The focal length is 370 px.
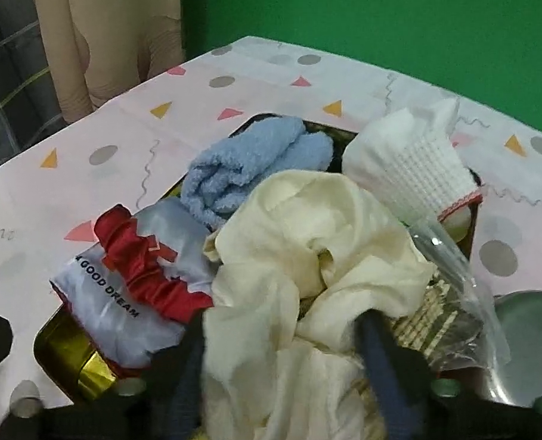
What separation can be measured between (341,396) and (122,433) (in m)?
0.068

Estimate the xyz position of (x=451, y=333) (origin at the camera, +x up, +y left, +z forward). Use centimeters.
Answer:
(-4.5, -7.0, 12.5)

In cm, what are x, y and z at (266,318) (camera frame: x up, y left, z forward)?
(-3.0, 0.1, 10.8)

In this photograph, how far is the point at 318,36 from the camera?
47.2 centimetres

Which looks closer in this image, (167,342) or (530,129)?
(167,342)

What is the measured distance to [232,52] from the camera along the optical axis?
497 millimetres

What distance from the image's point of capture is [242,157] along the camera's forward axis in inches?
7.44

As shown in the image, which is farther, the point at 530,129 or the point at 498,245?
the point at 530,129

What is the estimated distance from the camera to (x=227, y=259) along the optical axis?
131mm

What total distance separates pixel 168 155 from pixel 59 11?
1.041ft

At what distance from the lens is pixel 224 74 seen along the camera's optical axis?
445mm

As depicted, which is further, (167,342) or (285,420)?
(167,342)

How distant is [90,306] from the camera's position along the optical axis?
0.503ft

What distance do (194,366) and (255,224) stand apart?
0.055m

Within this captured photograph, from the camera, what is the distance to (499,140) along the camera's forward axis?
0.312 m

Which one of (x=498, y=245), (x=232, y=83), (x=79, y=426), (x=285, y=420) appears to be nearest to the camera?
(x=79, y=426)

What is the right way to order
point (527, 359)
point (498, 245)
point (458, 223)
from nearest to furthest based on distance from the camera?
point (527, 359) → point (458, 223) → point (498, 245)

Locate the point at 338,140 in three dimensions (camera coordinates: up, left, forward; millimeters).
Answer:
(58, -48, 257)

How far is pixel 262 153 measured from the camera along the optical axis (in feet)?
0.648

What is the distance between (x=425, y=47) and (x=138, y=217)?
379mm

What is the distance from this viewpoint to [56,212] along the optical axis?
0.285 meters
